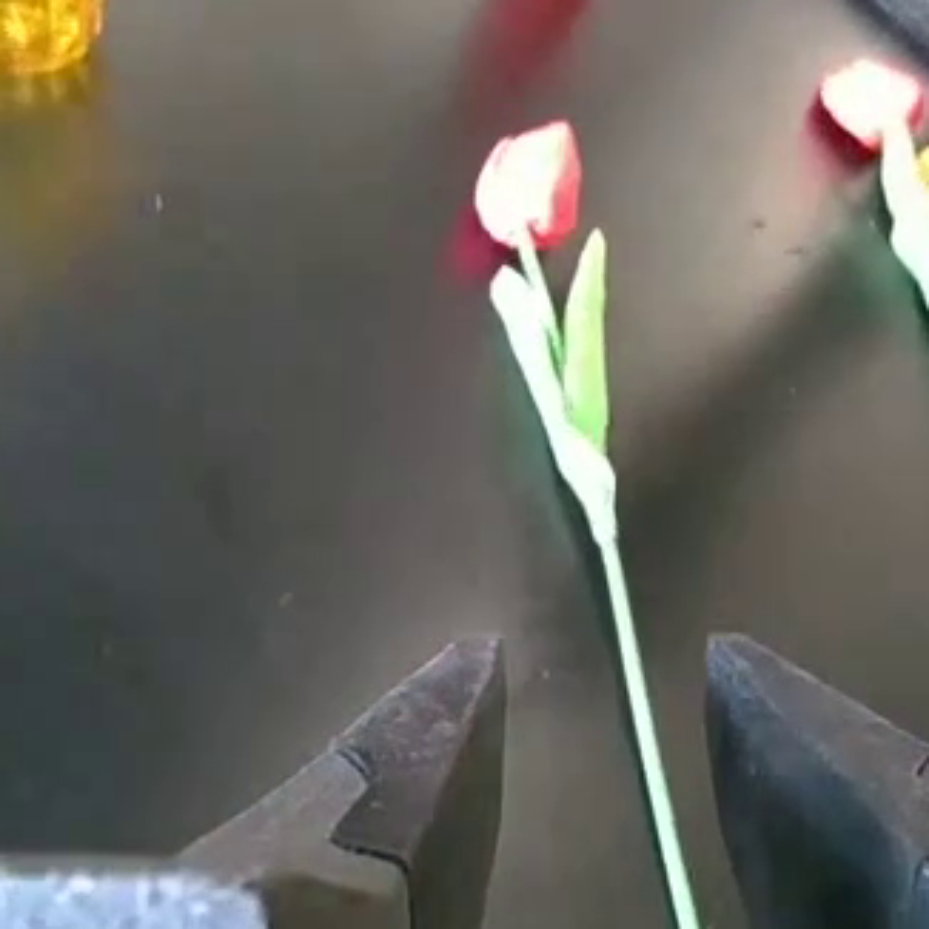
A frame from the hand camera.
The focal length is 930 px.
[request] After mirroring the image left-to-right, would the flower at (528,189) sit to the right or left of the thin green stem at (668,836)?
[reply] right
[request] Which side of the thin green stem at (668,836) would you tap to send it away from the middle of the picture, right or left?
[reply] left
